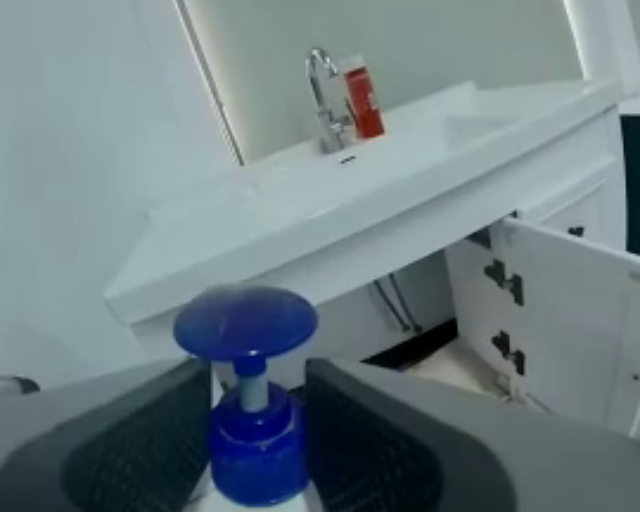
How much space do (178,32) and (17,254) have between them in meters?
0.772

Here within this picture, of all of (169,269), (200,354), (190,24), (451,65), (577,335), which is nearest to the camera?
(200,354)

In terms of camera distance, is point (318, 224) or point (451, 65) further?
point (451, 65)

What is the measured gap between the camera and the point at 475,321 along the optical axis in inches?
35.17

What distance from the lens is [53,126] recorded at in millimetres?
730

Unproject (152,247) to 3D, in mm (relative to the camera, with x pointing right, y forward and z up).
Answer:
(-298, 605, 7)

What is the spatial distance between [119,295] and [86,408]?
413 mm

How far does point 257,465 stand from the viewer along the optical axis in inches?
4.35

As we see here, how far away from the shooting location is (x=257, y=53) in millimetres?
936

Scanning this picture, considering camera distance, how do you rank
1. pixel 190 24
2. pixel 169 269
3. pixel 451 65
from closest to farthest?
pixel 169 269 < pixel 190 24 < pixel 451 65

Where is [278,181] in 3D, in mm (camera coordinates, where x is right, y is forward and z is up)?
(-98, 848, 178)

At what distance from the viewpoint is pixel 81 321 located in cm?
92.6

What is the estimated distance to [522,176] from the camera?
0.590 meters

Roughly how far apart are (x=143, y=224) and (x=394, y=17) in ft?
3.372

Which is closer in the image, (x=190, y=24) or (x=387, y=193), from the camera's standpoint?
(x=387, y=193)

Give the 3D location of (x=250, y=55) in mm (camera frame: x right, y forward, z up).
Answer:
(-197, 932, 586)

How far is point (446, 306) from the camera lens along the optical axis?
124.3cm

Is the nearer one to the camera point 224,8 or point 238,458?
point 238,458

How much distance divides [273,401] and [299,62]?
1.072m

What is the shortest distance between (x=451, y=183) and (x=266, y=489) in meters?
0.500

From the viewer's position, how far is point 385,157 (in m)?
0.814

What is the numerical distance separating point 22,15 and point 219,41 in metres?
0.565

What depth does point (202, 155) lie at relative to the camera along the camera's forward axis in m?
0.880
